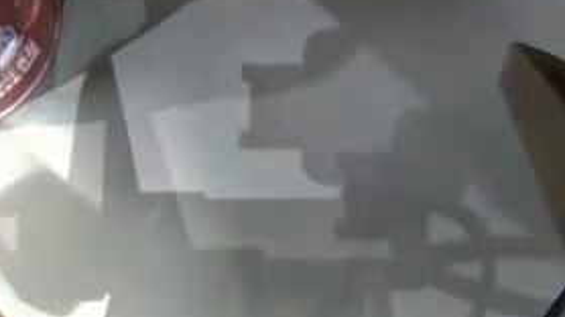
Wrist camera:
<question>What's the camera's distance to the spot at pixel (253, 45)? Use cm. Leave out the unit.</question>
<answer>19.9</answer>
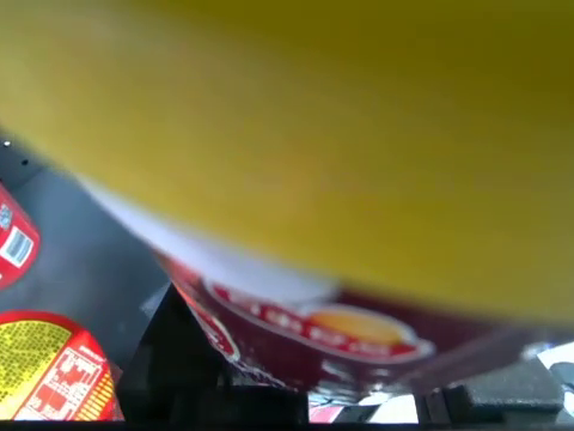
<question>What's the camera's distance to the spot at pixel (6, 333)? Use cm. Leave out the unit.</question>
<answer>17.2</answer>
